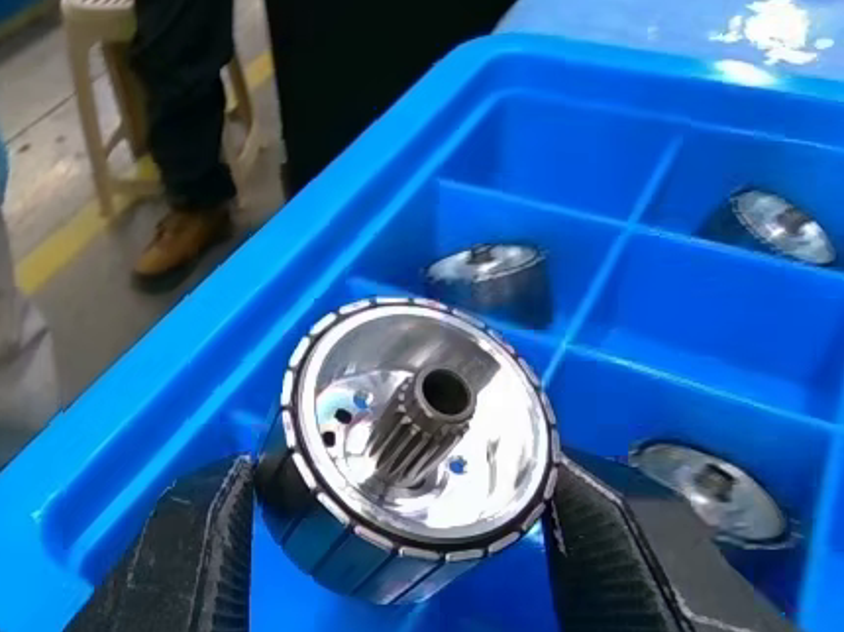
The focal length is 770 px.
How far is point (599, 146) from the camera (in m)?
0.232
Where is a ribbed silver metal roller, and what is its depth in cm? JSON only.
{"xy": [407, 462], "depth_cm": 8.9}
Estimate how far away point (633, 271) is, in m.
0.198
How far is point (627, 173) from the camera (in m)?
0.231
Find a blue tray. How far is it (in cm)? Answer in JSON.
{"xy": [591, 152], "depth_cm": 23.4}
